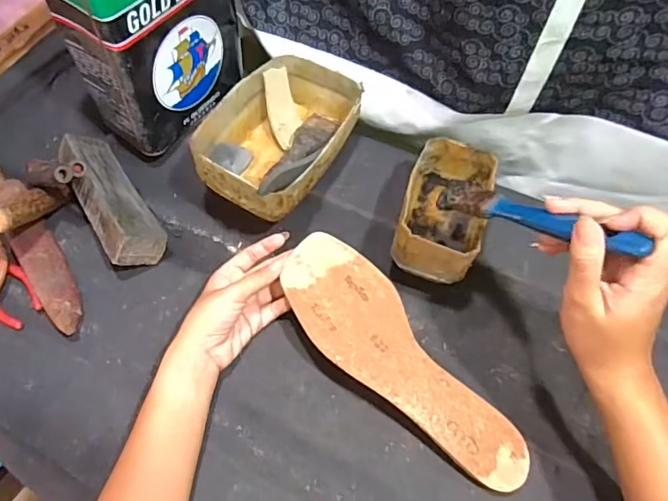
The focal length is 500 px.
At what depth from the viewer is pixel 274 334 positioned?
1.500ft

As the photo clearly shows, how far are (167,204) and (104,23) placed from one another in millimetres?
222

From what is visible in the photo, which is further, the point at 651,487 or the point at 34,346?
the point at 34,346

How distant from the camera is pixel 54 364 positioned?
1.400ft

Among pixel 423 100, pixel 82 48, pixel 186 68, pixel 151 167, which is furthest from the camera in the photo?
pixel 423 100

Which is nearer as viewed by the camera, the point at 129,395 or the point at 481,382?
the point at 129,395

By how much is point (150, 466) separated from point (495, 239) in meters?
0.37

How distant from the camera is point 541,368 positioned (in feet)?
1.60

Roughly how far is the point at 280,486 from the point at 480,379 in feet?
0.67

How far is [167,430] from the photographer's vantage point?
37.4 centimetres

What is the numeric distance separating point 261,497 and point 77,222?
12.93 inches

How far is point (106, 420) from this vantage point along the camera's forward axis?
410mm

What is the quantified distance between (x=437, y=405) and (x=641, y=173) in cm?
48.1

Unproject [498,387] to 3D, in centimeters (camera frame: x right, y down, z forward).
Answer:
(14.1, 11.9, 48.2)

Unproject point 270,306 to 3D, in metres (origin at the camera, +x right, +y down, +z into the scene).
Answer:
(-0.062, 0.050, 0.462)

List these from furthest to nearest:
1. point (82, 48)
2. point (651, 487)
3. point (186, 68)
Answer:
point (186, 68) → point (82, 48) → point (651, 487)

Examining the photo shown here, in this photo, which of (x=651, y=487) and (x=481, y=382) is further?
(x=481, y=382)

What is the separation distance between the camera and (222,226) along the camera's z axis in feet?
1.79

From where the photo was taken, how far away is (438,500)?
40.7cm

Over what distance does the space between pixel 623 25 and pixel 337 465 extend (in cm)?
52.6

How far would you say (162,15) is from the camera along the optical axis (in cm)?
42.9

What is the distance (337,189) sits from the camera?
538 mm

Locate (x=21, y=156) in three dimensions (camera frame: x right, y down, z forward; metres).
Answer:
(-0.386, -0.114, 0.554)
